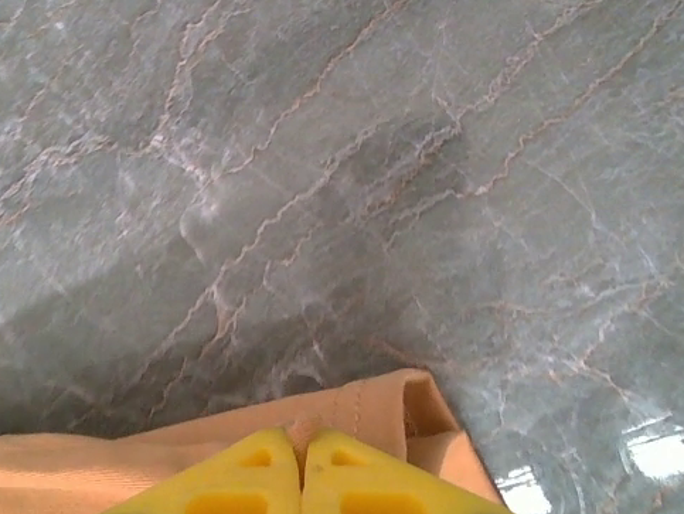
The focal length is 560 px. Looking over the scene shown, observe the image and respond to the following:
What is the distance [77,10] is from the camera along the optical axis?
0.472 feet

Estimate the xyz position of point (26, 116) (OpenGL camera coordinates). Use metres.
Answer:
(-0.090, 0.040, -0.150)

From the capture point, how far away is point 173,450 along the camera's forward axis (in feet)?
0.490

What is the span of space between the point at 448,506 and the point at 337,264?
8.5 centimetres

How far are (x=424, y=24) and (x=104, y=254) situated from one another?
106 mm

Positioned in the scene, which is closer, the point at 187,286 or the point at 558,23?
the point at 558,23

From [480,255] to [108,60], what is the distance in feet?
0.367

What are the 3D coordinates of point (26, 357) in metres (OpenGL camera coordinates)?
(-0.096, -0.031, -0.162)

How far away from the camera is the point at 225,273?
0.495 ft

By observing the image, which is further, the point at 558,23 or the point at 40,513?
the point at 40,513

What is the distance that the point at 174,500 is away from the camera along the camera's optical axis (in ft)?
0.221

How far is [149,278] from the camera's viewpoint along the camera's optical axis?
0.153m

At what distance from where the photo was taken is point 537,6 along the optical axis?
0.132 meters

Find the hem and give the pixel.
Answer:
(411,411)

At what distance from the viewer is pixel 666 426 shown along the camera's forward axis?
0.145 m

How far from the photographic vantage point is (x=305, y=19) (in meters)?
0.138

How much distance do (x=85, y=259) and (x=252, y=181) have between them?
55 millimetres
